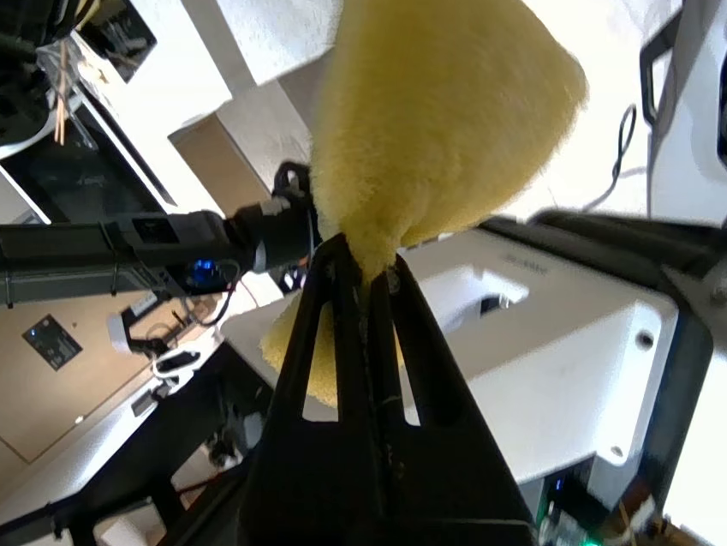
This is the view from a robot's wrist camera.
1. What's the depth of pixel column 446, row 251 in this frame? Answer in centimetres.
Approx. 45.9 centimetres
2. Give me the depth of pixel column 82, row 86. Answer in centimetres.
Approx. 126.6 centimetres
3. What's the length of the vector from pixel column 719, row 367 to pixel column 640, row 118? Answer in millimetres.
Approx. 857 millimetres
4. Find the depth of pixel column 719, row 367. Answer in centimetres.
Approx. 33.9 centimetres
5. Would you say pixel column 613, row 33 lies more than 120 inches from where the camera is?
No
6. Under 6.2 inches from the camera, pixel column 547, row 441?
No
